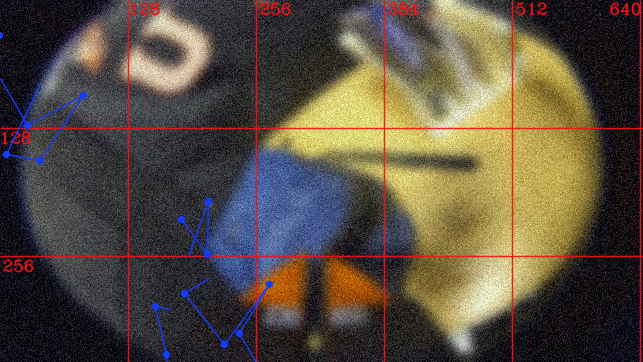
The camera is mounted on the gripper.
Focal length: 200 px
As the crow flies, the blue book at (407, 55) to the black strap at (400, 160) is 19.8 centimeters.
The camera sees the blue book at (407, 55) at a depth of 19.0 centimeters.
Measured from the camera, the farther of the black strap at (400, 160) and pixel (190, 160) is pixel (190, 160).
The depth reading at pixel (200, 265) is 58.4 centimeters.
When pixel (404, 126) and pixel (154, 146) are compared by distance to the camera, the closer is pixel (404, 126).
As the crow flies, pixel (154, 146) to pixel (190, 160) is 18.5 centimeters.
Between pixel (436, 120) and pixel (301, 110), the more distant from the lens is pixel (301, 110).
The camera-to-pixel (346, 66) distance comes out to 56.1 centimeters.
